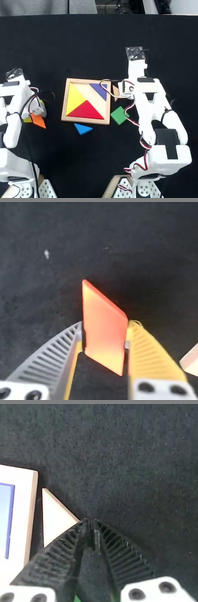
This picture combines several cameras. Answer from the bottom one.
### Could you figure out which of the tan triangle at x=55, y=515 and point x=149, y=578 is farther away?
tan triangle at x=55, y=515

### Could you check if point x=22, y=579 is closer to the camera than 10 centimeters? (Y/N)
Y

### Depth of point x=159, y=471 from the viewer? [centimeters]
13

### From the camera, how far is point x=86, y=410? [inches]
5

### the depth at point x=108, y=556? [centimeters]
10

